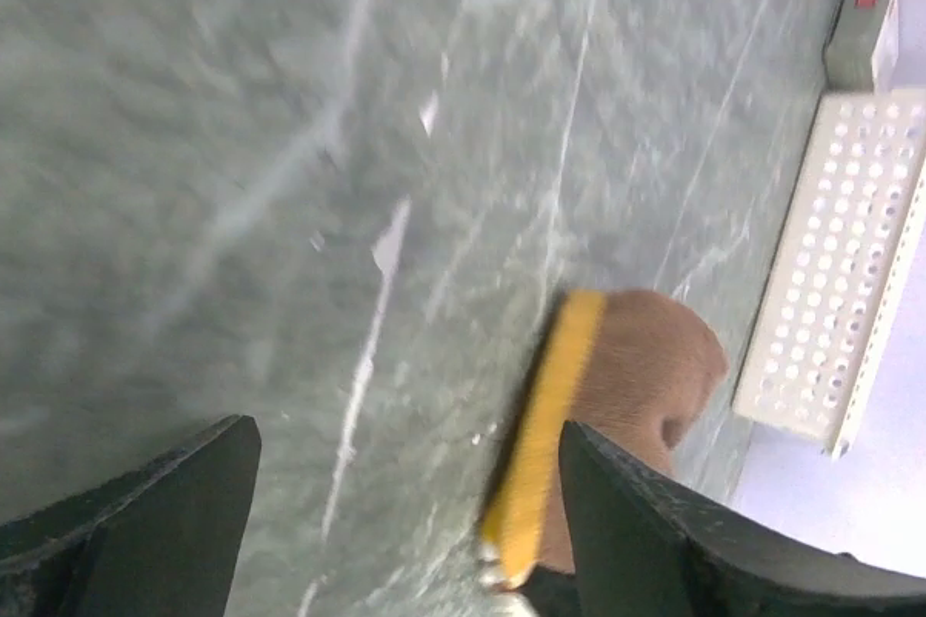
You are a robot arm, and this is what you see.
How deep is the brown towel near x=652, y=363 relative to the fingertips, in the gripper's pointing direction in mm? Tell me briefly. Looks like 74 mm.
How far do I need to slide sideways to line up with the brown towel near x=652, y=363 in mm? Tell me briefly. From here, 88 mm right.
